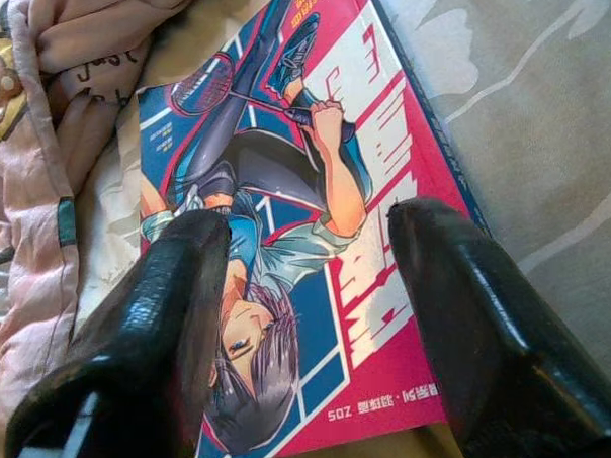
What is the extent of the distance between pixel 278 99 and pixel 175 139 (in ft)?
0.25

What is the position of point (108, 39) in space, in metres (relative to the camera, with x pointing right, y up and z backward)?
(-0.138, 0.132, -0.281)

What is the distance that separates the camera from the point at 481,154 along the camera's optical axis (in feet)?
0.40

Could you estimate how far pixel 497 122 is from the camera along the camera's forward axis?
12.1 cm

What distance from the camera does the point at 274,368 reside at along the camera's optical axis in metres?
0.14

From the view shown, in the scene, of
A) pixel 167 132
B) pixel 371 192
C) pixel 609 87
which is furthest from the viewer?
pixel 167 132

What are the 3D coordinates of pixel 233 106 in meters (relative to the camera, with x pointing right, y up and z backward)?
(-0.038, 0.064, -0.210)

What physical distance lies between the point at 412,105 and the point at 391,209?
46mm

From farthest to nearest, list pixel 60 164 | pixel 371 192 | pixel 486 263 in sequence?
pixel 60 164, pixel 371 192, pixel 486 263

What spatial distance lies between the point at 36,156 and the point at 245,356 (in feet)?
0.72

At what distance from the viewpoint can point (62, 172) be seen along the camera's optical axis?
0.28 meters

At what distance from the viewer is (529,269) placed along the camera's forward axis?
103 mm

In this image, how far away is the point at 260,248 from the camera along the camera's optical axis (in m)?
0.17

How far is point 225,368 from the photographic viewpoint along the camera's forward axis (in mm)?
159

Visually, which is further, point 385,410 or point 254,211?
point 254,211

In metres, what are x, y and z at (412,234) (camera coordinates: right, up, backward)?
(0.026, -0.001, -0.100)

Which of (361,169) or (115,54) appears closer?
(361,169)

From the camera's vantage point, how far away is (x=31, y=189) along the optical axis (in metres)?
0.27

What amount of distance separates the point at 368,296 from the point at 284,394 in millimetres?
46

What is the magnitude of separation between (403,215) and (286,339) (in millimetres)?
67

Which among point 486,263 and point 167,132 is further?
point 167,132

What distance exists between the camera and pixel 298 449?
0.13m

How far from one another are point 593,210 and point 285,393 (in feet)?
0.35
